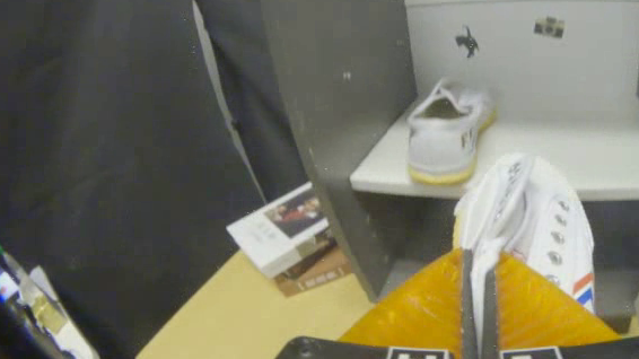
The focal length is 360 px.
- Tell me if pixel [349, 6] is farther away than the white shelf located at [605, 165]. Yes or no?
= Yes.
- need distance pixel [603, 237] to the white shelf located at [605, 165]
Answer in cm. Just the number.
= 21.4
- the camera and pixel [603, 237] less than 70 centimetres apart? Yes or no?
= Yes.
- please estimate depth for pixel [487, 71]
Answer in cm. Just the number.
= 47.8
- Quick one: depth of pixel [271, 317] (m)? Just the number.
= 0.645
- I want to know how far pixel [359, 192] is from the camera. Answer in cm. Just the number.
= 44.9
